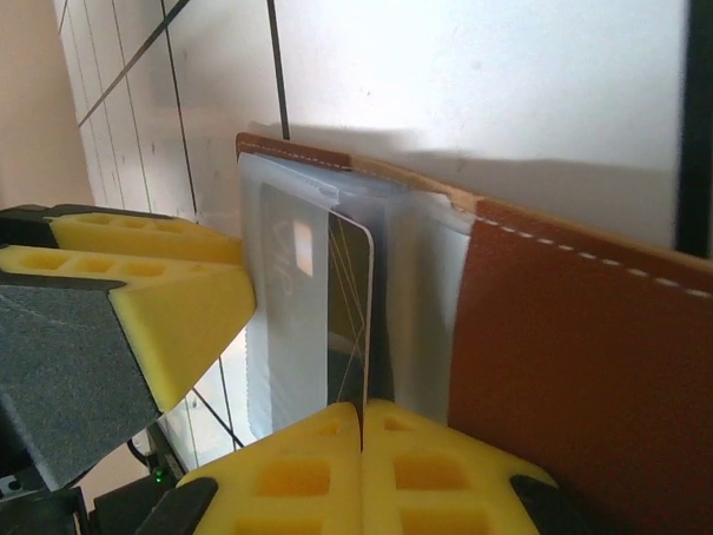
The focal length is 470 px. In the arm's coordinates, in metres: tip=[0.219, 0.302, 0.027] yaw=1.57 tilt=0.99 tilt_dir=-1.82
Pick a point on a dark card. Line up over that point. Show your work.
Dark card: pixel (351, 311)
Going straight down, the gripper lands at: (426, 400)
Offset right in the picture ≈ -0.003 m
Offset up in the picture ≈ 0.024 m
Picture right, in the arm's axes = (cos(yaw), sin(yaw)) = (cos(1.57), sin(1.57)) = (0.001, 1.000)
Picture up, in the arm's axes = (-sin(yaw), cos(yaw)) = (-1.000, 0.001)
Move = offset right × picture right + offset up × picture up = -0.003 × (0.001, 1.000) + 0.024 × (-1.000, 0.001) = (-0.024, -0.003) m
Goal = tip + move = (0.219, 0.302) + (-0.024, -0.003) = (0.195, 0.299) m
Length of the move = √((-0.024)² + (-0.003)²) = 0.024 m
Lined up before the move (within 0.02 m)? 0.024 ≥ 0.02, so no
